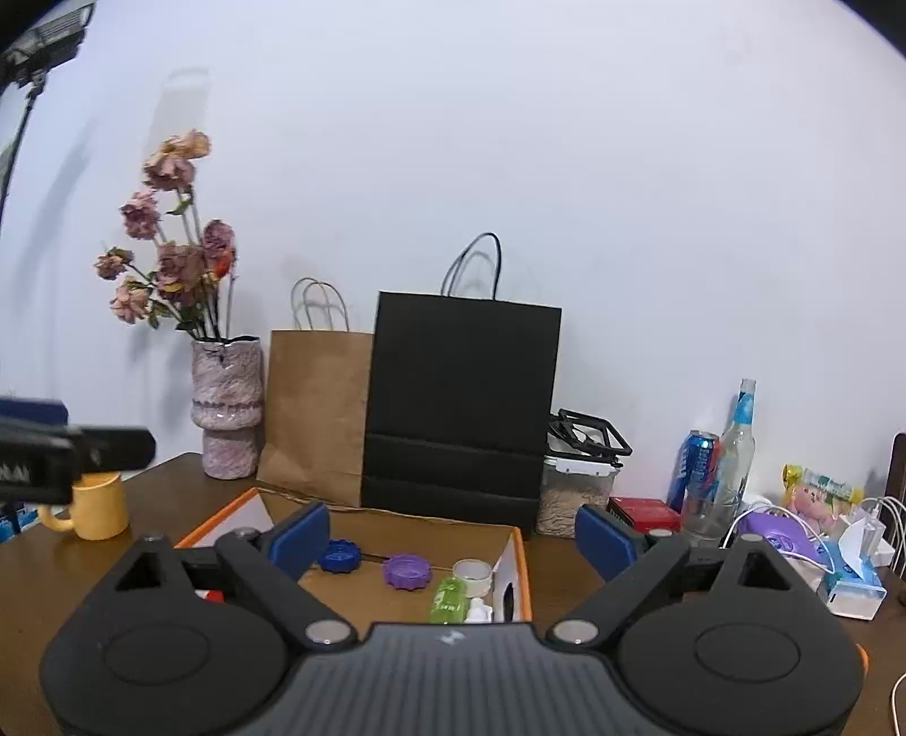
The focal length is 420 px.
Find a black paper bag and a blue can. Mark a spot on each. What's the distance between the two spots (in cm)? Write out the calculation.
Black paper bag: pixel (460, 401), depth: about 56.3 cm
Blue can: pixel (699, 470), depth: about 58.3 cm
Difference across the image: about 39.5 cm
Depth difference = 58.3 - 56.3 = 2.0 cm
Distance = sqrt(difference across the image^2 + depth difference^2) = sqrt(39.5^2 + 2.0^2) = 39.6 cm
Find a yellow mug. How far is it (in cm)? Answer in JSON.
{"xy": [101, 504], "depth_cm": 39.0}
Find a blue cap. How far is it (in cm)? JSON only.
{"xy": [338, 555], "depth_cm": 45.4}
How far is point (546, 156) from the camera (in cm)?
57.9
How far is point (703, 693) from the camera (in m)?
0.038
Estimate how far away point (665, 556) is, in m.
0.078
